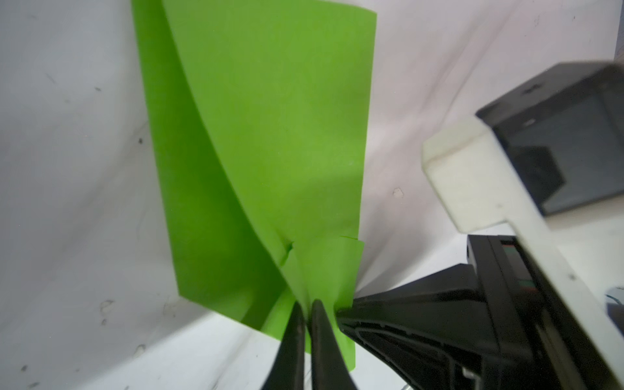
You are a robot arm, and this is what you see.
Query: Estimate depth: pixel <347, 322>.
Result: 0.130 m from the camera.
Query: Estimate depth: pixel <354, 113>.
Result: 0.120 m from the camera.
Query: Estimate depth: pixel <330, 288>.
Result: 0.131 m from the camera.
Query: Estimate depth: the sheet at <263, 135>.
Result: 0.099 m from the camera.
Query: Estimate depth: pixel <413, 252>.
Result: 0.170 m from the camera.
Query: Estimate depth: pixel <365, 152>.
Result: 0.129 m from the camera.
